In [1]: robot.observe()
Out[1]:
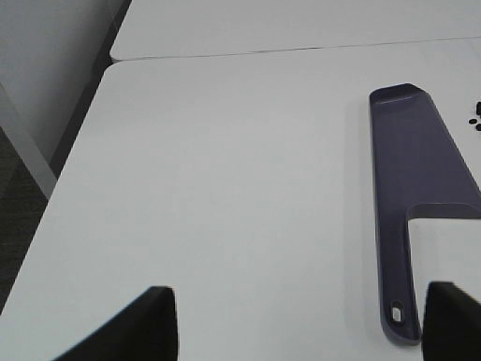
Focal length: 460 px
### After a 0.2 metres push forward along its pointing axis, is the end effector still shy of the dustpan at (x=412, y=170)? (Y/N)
Y

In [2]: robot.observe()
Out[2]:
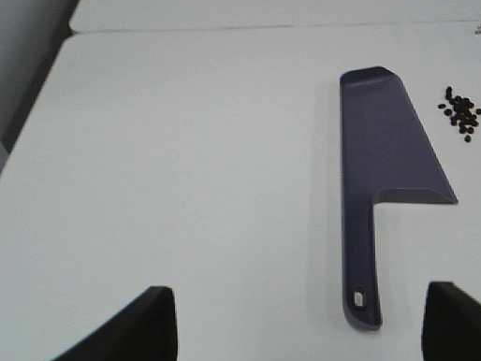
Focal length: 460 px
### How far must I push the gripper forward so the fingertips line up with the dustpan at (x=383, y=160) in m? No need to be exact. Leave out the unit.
0.34

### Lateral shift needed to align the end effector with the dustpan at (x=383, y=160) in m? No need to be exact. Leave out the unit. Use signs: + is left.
-0.09

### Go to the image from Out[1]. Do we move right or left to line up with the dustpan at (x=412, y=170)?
right

